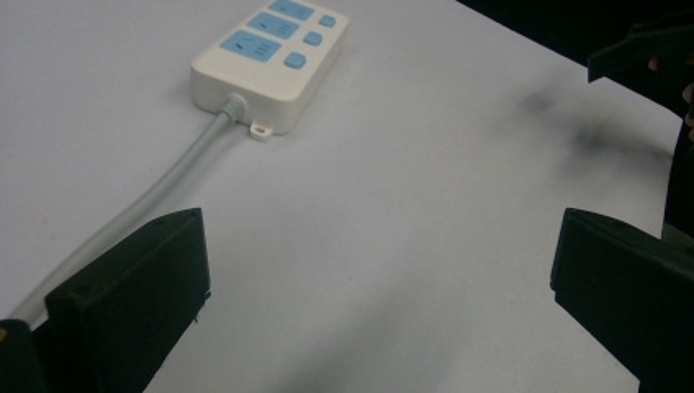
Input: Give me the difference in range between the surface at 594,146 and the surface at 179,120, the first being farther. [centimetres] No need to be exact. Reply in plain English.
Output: Depth difference is 12cm.
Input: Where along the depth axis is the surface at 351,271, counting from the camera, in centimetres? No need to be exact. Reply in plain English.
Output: It's 18cm away.
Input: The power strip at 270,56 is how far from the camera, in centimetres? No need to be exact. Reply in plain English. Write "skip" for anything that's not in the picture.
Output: Depth: 25cm.
